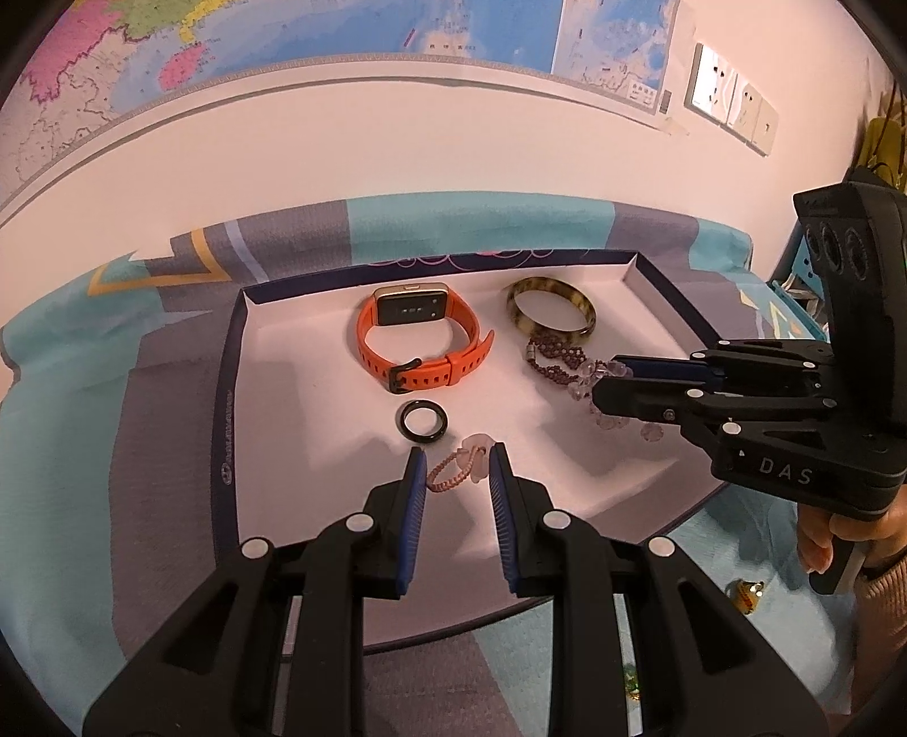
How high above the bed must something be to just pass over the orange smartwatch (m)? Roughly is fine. 0.02
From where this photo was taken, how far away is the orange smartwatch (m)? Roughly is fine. 0.19
